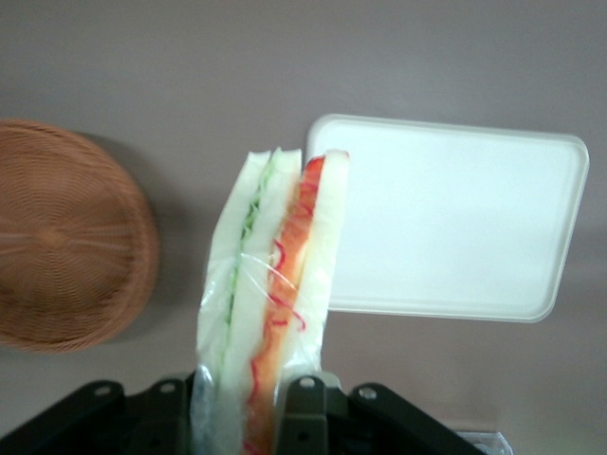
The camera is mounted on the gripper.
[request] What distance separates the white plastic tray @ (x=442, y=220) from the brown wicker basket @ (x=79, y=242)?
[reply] 49.6 cm
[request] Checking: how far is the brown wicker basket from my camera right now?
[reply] 49.1 cm
